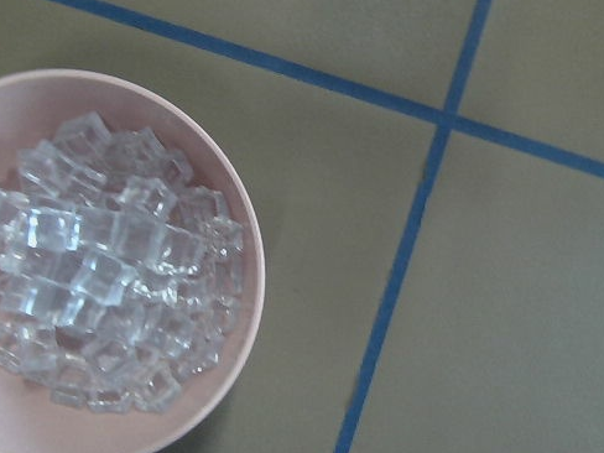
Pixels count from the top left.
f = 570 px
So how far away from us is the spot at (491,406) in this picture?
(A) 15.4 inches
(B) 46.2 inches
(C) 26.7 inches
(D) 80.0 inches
(A)
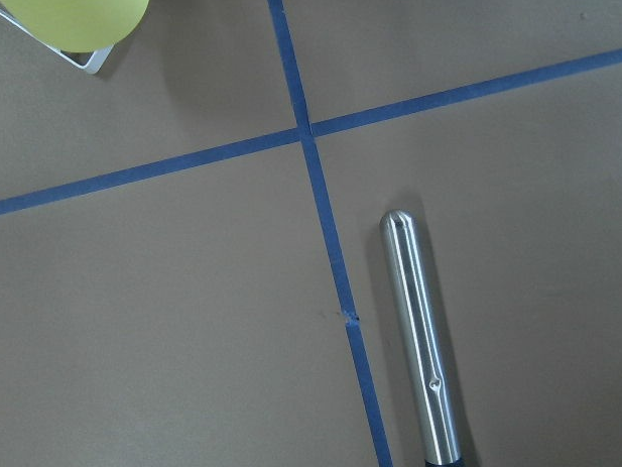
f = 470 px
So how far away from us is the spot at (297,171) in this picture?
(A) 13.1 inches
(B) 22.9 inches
(A)
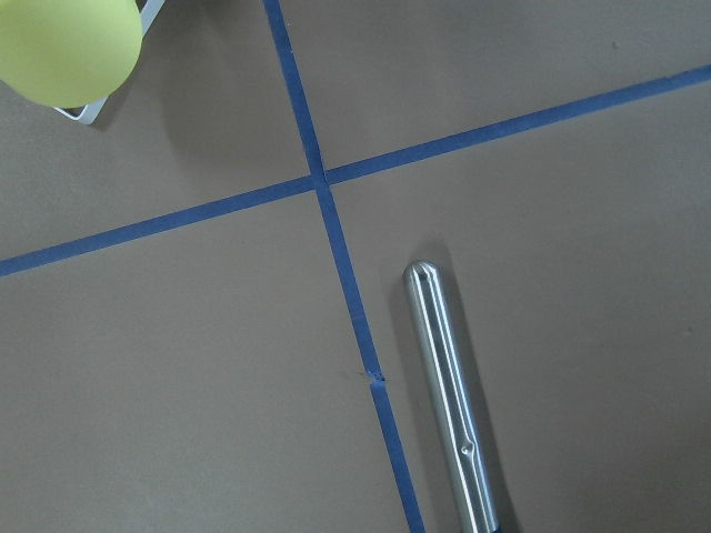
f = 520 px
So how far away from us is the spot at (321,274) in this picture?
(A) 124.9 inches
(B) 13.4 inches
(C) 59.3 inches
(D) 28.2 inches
(B)
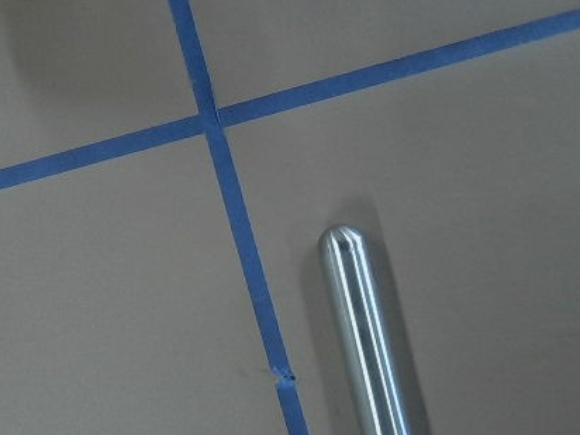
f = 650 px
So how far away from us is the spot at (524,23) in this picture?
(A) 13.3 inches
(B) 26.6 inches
(A)
